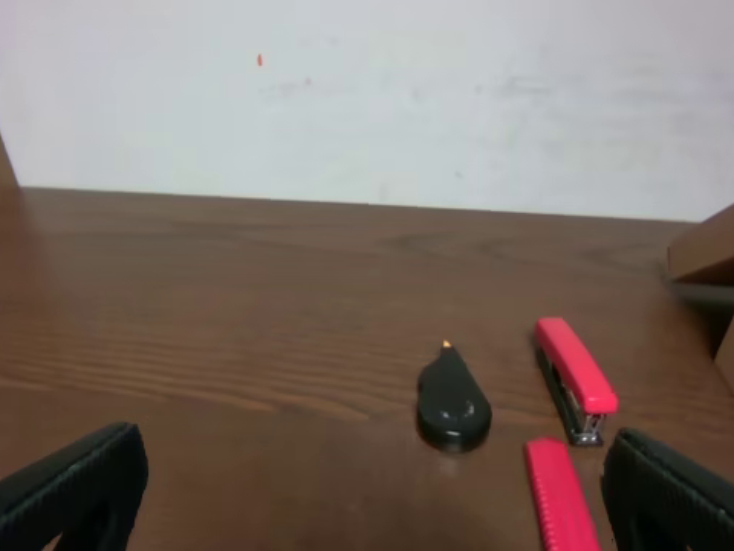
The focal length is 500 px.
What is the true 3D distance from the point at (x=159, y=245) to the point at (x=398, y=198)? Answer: 11.3 inches.
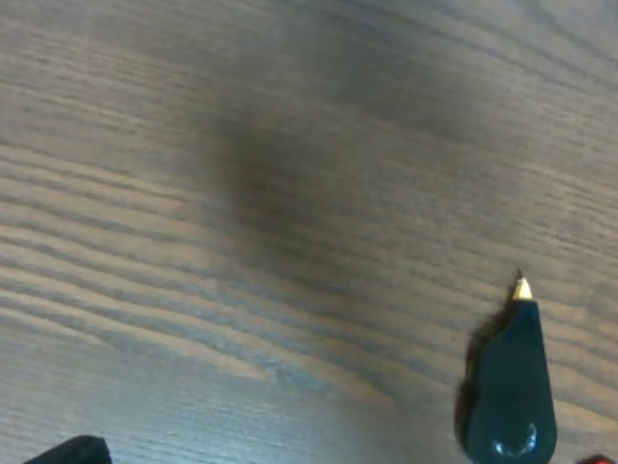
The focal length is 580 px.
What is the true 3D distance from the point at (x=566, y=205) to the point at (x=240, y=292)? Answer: 7.1 inches.
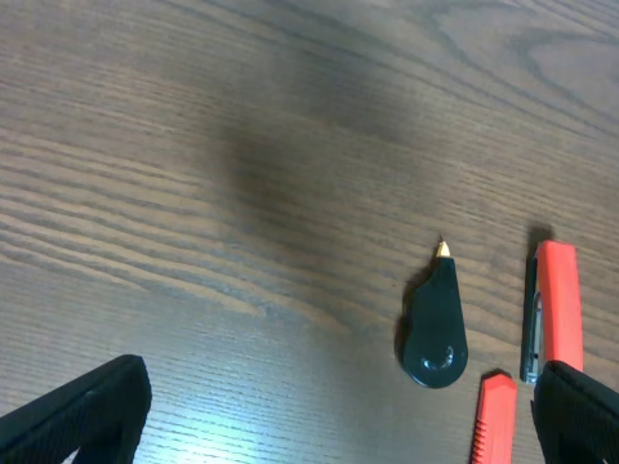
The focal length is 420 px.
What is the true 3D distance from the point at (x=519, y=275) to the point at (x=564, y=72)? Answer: 7.1 inches.
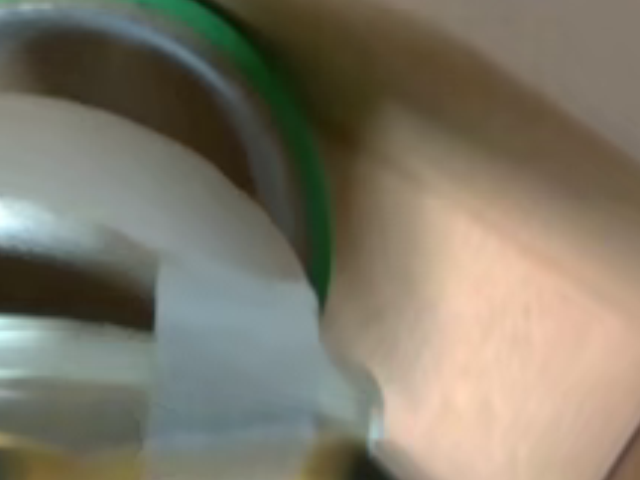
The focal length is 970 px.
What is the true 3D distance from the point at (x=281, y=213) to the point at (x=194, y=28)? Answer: 1.3 inches.
